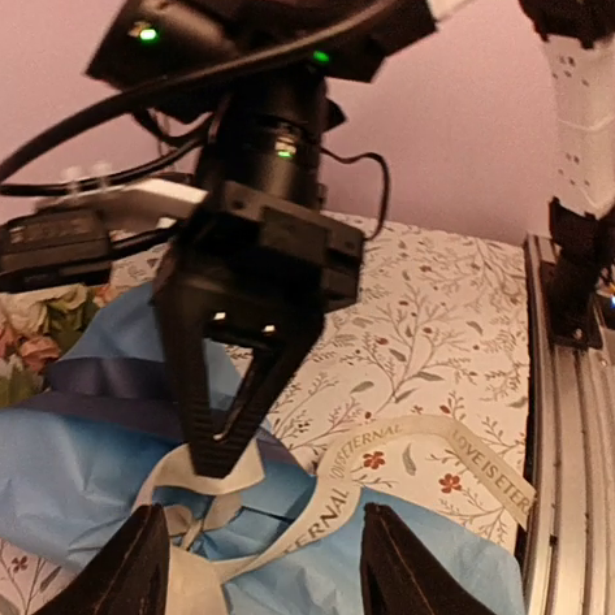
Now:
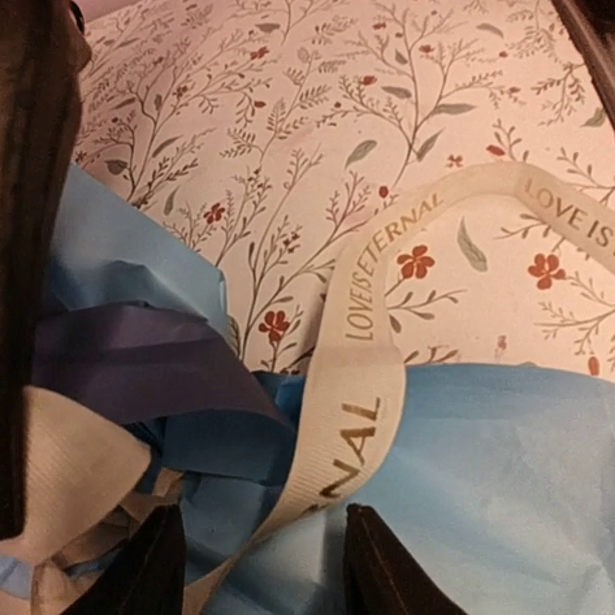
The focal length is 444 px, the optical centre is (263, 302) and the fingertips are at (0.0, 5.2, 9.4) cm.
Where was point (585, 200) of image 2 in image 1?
[487, 449]
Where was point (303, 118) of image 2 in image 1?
[333, 353]
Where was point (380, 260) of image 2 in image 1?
[354, 452]
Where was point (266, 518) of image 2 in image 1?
[279, 537]
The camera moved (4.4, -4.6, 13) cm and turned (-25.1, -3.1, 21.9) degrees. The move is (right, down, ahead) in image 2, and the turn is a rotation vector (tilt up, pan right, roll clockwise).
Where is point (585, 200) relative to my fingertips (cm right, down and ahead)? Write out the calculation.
Same point in image 1: (487, 449)
Lens distortion: too large to triangulate
Depth by eye ≈ 16.3 cm
Right of the camera ≈ 14.8 cm
Down from the camera ≈ -4.7 cm
Offset = (right, down, depth) - fingertips = (14.8, -4.7, 16.3) - (0.0, 5.2, 9.4) = (14.8, -9.9, 6.9) cm
Between the fingers? no
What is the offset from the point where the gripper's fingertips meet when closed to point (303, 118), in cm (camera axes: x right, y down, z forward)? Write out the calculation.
Same point in image 1: (333, 353)
Lens distortion: small
Without the rotation = (333, 353) rotated by (25.1, 3.1, -21.9) degrees = (339, 119)
Shift in x = 339 - 303 = 36 px
Pixels from centre = 339 - 263 = 76 px
Depth = (focal length · move right - pixels from centre · move ahead) / shift = (444 · 4.4 - 76 · 13) / 36 = (1953.6 - 988) / 36 = 965.6 / 36 = 26.8 cm
Right of the camera ≈ 2.6 cm
Down from the camera ≈ -11.7 cm
Offset = (right, down, depth) - fingertips = (2.6, -11.7, 26.8) - (0.0, 5.2, 9.4) = (2.6, -16.9, 17.4) cm
Between the fingers? no
